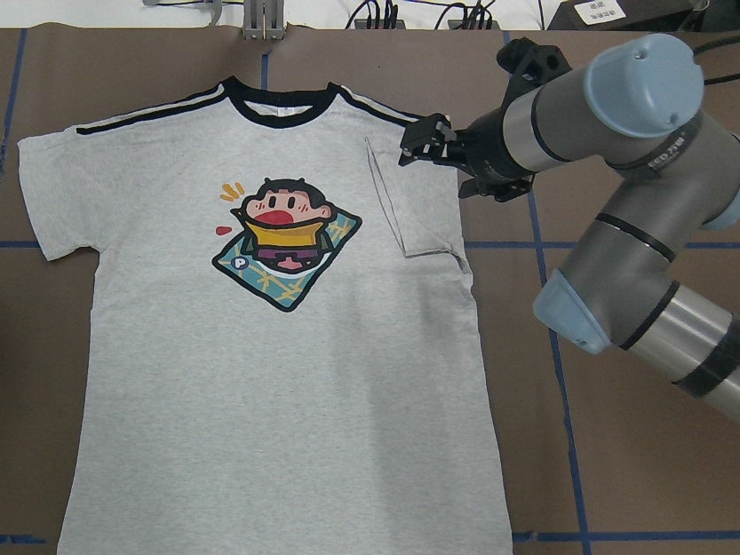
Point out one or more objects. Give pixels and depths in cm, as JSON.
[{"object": "grey cartoon print t-shirt", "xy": [278, 357], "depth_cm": 83.3}]
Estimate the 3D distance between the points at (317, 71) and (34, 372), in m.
0.644
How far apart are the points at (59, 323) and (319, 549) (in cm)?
45.6
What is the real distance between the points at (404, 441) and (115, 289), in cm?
44.3
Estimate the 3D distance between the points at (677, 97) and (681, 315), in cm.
17.9
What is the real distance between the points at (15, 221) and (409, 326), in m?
0.587
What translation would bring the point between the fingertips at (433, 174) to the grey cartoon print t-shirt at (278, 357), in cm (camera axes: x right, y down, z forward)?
-19.4, 23.2, 5.8
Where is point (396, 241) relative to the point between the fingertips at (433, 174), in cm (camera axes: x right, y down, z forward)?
-2.3, 6.7, 12.5
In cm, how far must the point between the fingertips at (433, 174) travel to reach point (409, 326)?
20.7
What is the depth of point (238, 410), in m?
0.811
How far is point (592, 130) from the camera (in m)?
0.509
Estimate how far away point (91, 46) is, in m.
1.024
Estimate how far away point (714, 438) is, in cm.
80.9
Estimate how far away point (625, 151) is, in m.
0.515
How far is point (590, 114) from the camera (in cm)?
50.2
